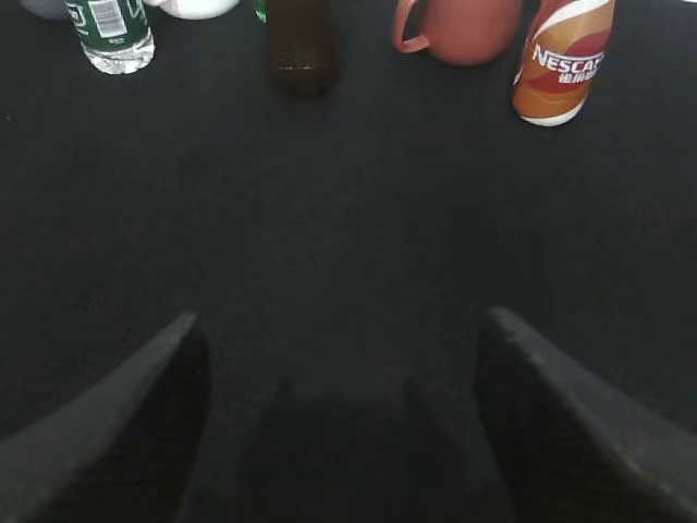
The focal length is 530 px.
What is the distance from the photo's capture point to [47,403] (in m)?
0.199

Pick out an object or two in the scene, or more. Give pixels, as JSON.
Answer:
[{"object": "Nescafe bottle", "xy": [561, 60]}]

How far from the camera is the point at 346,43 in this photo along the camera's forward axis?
0.333 metres
